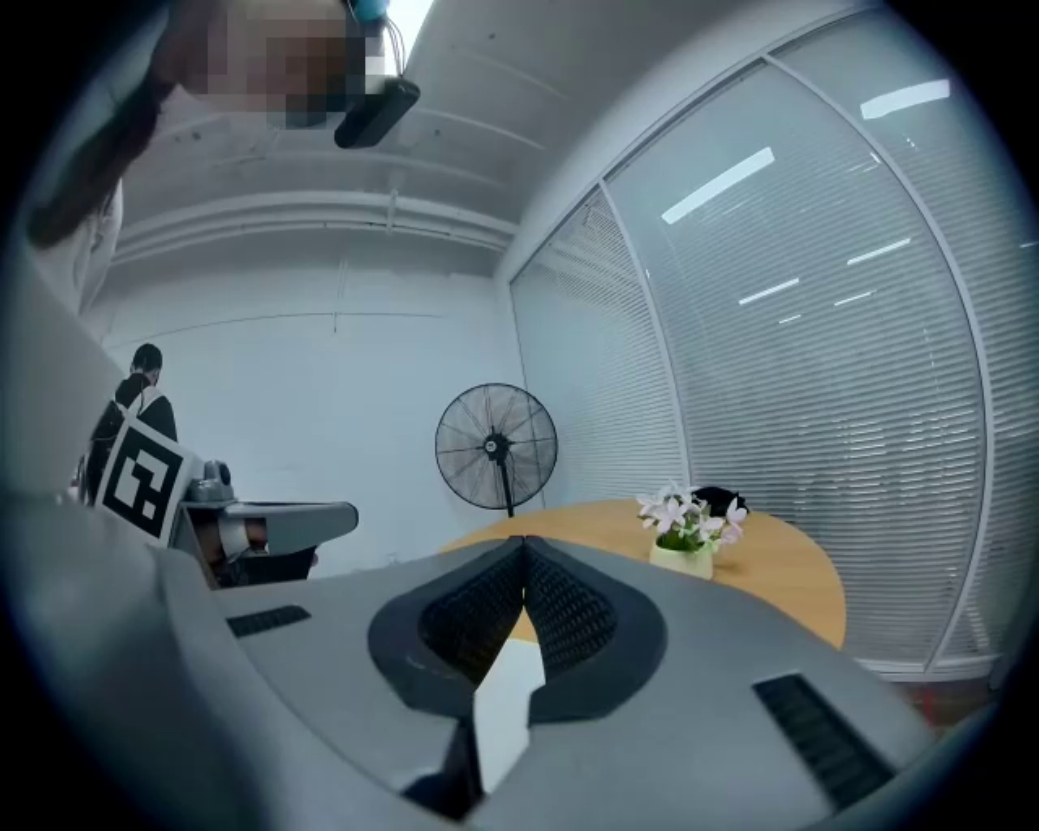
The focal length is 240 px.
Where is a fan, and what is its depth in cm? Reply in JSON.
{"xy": [495, 434], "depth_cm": 151.4}
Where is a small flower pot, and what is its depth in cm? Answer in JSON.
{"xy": [698, 564], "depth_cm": 33.5}
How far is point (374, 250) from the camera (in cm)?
167.5
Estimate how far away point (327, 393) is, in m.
1.40
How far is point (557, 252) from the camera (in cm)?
143.6
